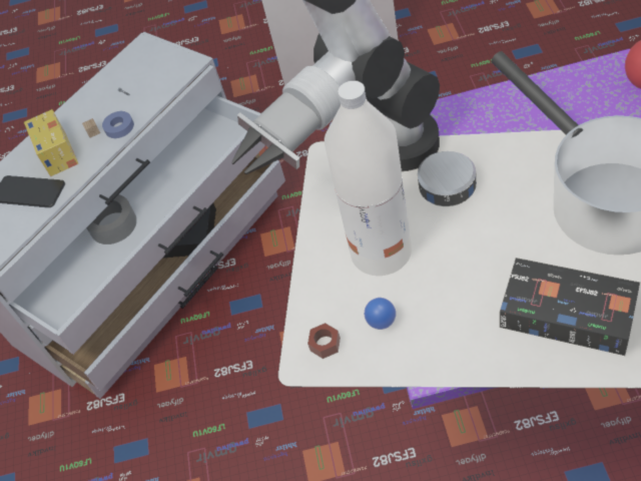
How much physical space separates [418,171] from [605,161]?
0.271 meters

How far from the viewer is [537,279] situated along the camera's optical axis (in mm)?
1108

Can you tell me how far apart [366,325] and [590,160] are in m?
0.410

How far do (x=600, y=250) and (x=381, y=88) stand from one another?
367 mm

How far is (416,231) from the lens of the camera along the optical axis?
1.237 meters

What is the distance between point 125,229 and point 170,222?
0.133 meters

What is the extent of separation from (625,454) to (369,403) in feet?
1.843

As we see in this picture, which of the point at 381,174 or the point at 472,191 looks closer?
the point at 381,174

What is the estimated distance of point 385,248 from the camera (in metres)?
1.151

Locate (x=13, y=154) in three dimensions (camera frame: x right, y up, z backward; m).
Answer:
(-0.713, 0.199, -1.997)

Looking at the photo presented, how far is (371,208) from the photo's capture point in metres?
1.084

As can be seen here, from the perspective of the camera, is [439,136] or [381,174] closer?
[381,174]

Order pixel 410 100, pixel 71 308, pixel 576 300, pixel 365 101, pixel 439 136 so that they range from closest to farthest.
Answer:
pixel 365 101, pixel 576 300, pixel 410 100, pixel 439 136, pixel 71 308

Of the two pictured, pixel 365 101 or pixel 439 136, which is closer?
pixel 365 101

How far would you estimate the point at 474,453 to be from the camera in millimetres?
1865

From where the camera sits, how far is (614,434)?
6.033 ft

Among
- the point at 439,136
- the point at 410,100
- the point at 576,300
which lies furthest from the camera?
the point at 439,136

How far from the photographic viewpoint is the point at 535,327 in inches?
42.80

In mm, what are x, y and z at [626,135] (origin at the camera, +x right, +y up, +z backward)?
(427, 146, -1200)

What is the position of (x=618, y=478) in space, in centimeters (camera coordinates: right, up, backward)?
(61.8, -49.3, -178.1)

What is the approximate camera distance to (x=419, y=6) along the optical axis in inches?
110.49

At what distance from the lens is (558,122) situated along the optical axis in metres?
1.193

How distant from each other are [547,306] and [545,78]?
0.460 metres
